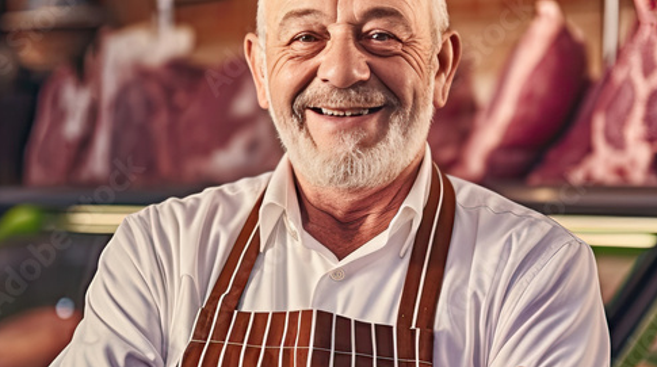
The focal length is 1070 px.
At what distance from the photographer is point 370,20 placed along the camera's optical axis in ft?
4.77

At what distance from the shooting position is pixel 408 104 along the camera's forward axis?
149 cm

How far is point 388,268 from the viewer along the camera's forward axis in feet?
5.02

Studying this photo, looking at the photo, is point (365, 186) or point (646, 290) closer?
point (365, 186)

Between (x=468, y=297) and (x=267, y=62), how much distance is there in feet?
1.43

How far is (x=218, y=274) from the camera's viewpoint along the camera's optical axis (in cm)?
157

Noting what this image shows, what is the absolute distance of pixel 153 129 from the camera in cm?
306

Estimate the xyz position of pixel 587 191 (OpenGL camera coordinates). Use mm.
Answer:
(517, -16, -2120)

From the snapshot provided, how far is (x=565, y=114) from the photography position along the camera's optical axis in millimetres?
2383

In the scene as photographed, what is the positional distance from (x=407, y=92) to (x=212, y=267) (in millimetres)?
389

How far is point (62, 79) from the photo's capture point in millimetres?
3345

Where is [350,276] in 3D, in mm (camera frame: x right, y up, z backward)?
(31, -135, -1534)

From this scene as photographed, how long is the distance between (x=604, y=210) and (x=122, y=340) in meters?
1.05

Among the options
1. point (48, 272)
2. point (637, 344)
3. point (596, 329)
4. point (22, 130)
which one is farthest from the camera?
point (22, 130)

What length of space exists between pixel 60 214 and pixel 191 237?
4.82 ft

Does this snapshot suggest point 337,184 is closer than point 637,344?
Yes

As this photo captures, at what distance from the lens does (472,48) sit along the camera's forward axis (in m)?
2.95

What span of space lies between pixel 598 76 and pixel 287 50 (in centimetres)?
152

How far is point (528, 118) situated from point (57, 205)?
4.29ft

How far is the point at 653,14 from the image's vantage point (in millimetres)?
2230

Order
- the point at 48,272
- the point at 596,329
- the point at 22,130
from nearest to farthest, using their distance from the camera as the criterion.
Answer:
the point at 596,329
the point at 48,272
the point at 22,130

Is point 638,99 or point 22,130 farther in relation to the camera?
point 22,130

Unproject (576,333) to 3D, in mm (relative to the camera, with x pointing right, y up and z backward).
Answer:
(325, -197, -1387)
